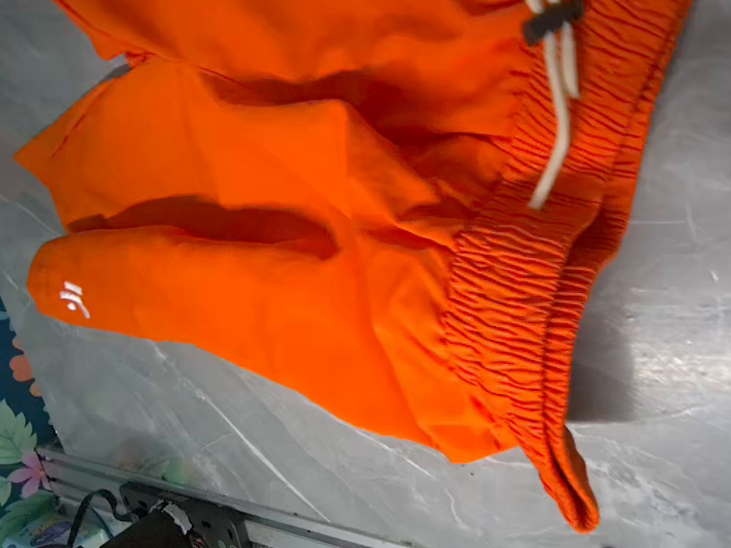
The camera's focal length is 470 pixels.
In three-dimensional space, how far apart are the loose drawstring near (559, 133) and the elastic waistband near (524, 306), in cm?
6.9
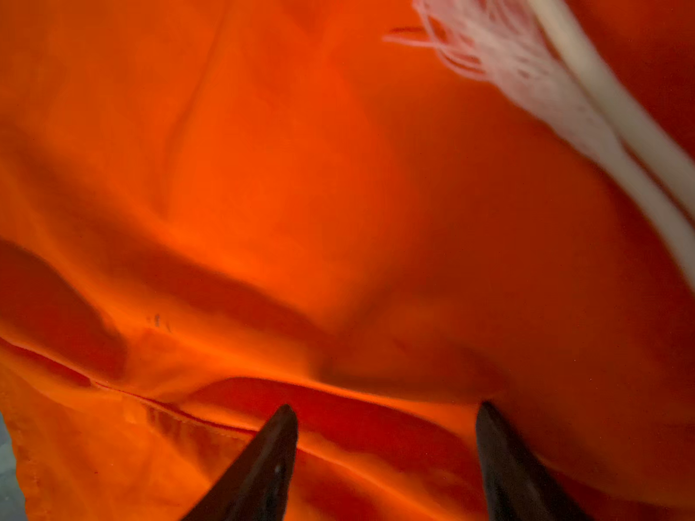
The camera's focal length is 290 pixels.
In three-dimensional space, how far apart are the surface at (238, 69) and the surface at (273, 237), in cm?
5.1
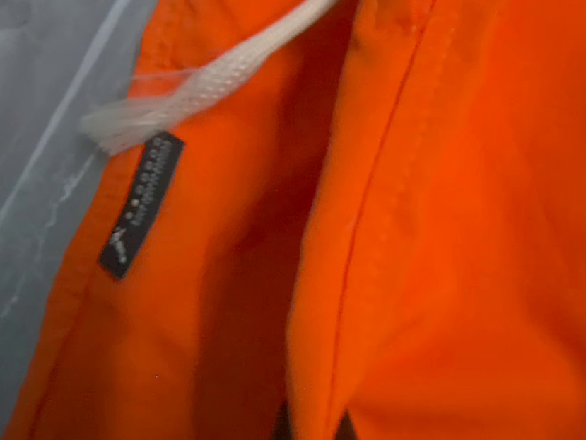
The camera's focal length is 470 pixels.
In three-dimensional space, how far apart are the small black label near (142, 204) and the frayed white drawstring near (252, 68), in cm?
4.7
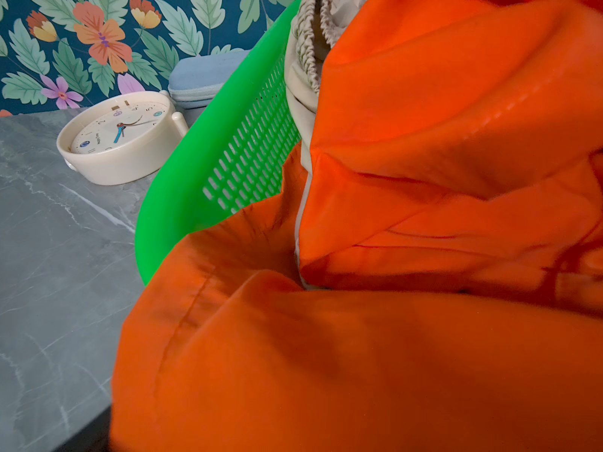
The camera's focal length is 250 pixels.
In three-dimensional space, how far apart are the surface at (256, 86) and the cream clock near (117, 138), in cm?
19.4
